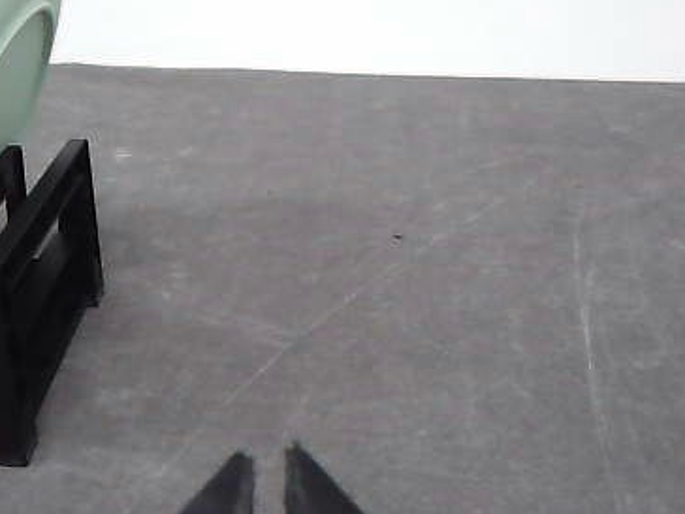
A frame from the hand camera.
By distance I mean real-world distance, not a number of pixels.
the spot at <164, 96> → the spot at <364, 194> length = 21.3 cm.
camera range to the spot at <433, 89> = 68.0 cm.
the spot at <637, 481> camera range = 30.9 cm.
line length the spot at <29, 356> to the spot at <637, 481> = 22.1 cm.
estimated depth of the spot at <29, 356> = 30.2 cm.
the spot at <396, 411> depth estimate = 33.3 cm.
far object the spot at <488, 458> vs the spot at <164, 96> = The spot at <164, 96>.
